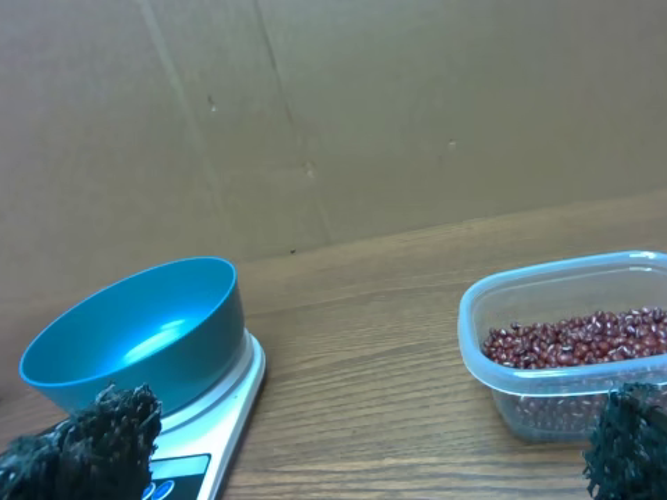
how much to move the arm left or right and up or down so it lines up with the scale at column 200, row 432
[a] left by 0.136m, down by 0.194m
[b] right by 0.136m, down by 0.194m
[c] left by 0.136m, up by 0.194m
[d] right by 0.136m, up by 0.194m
[a]
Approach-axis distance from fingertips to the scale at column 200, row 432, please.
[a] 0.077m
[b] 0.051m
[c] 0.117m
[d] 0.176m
[d]
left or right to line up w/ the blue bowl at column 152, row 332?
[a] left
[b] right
[a]
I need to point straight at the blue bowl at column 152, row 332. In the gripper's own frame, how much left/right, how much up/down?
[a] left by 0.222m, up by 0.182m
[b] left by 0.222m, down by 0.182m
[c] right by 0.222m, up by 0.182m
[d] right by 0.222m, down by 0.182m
[b]
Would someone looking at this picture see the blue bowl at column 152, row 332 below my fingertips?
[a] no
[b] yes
[a]
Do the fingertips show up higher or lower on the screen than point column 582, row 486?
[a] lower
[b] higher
[b]
